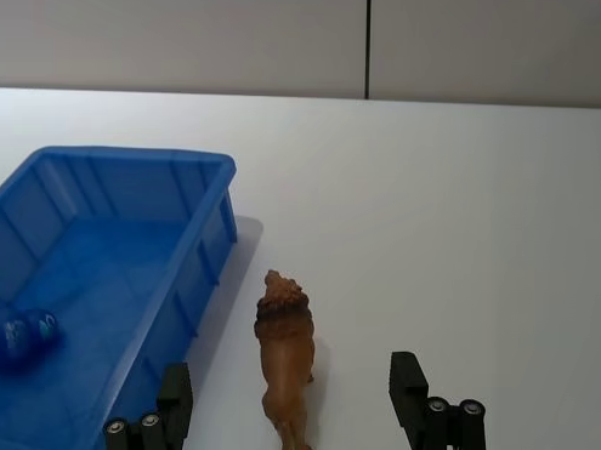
Determine the distance from the point seen at (284, 366) to the point at (37, 92). Roughly is fine.
=> The distance from the point seen at (284, 366) to the point at (37, 92) is 23 in.
The point at (37, 92) is how far from the camera? Roughly is fine.
=> In this image, the depth of the point at (37, 92) is roughly 25 in.
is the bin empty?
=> No, something's in it.
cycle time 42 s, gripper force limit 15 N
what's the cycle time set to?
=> The cycle time is 42 s.
Tell me how far into the scene the point at (333, 194) sits, measured from the camera. Roughly is fine.
=> The point at (333, 194) has a depth from the camera of 17 in.
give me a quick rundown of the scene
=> A brown animal figurine that looks like a lion is on a white surface, between two black gripper fingers at the bottom of the view. To the left is a blue plastic bin with a shiny blue object inside. Behind the surface is a plain light-coloured panel with a dark vertical seam.
Could you estimate how far the point seen at (284, 366) is from the camera? Roughly is fine.
=> The point seen at (284, 366) has a depth from the camera of 10 in.
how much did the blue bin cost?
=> I can't tell the bin's price from a photo.
